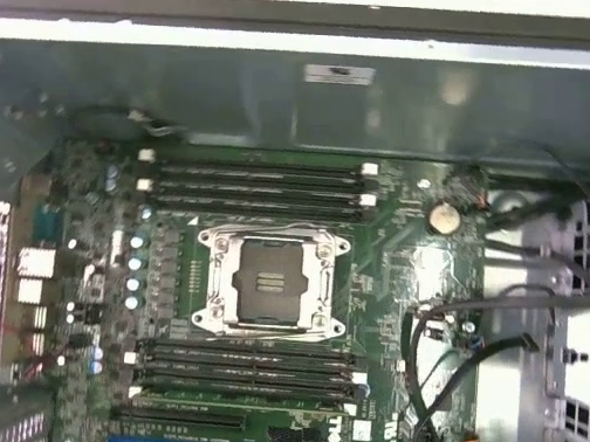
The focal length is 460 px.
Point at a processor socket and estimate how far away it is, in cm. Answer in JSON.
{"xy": [269, 289], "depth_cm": 31.2}
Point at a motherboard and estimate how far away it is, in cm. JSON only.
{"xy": [235, 285], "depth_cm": 31.2}
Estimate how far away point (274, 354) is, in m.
0.309
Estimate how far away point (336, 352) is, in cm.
30.8
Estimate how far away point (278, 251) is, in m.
0.313
